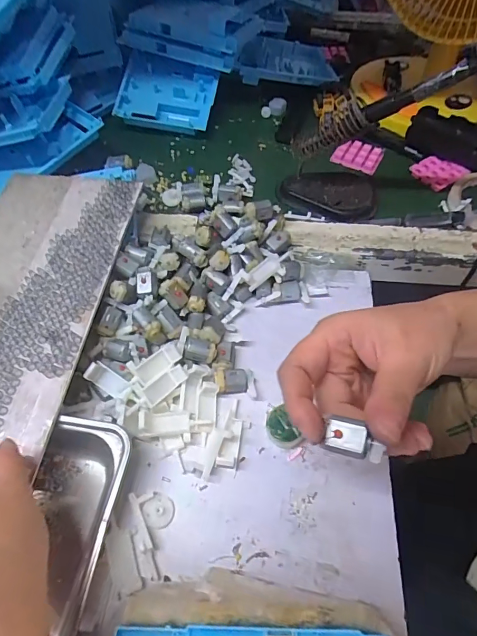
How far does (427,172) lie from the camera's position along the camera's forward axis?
51.1 centimetres

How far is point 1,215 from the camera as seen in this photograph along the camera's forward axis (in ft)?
1.35

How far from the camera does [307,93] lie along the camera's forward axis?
593 mm

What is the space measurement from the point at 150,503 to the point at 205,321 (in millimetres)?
165

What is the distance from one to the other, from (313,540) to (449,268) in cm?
31.3

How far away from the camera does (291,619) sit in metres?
0.25

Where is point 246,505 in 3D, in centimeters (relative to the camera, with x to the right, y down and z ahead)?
(0.6, 14.7, 31.9)

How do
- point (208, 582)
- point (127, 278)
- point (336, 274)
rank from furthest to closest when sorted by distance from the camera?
1. point (336, 274)
2. point (127, 278)
3. point (208, 582)

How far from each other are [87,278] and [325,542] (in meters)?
0.29

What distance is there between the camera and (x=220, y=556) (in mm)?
300

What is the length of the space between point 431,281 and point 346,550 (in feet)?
0.99

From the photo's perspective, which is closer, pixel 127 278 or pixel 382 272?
pixel 127 278

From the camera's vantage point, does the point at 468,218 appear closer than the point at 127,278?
No

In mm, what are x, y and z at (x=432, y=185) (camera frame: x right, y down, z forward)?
(242, -165, 506)

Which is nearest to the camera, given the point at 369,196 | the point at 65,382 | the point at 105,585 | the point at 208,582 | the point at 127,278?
the point at 208,582

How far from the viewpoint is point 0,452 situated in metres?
0.26

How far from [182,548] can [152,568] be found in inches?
0.96

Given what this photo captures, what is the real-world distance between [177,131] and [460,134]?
370mm

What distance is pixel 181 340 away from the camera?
36.6 cm

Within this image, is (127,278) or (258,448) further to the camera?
(127,278)

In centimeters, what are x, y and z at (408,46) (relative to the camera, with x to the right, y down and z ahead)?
(28.5, -45.4, 67.9)

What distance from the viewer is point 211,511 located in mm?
316

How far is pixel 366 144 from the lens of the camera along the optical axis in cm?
53.1
